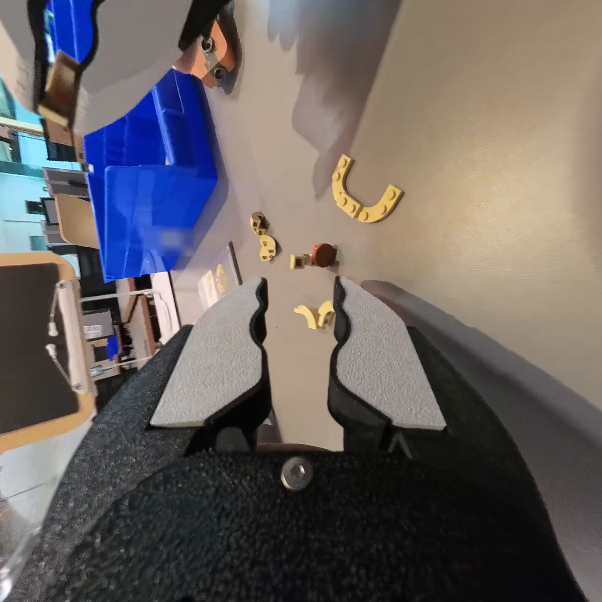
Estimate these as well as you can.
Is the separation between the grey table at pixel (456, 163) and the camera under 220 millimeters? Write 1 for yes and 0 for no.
1
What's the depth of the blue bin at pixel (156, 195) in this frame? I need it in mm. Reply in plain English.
The estimated depth of the blue bin at pixel (156, 195) from the camera is 268 millimeters.
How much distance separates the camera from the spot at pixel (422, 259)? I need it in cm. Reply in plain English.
Looking through the camera, the spot at pixel (422, 259) is about 12.5 centimeters away.
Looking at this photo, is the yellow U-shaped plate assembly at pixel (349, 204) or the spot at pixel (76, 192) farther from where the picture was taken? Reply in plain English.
Comparing the yellow U-shaped plate assembly at pixel (349, 204) with the spot at pixel (76, 192), the object at greater depth is the spot at pixel (76, 192).
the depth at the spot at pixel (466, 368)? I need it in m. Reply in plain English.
Looking through the camera, the spot at pixel (466, 368) is about 0.116 meters away.
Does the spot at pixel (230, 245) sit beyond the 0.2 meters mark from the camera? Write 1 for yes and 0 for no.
1
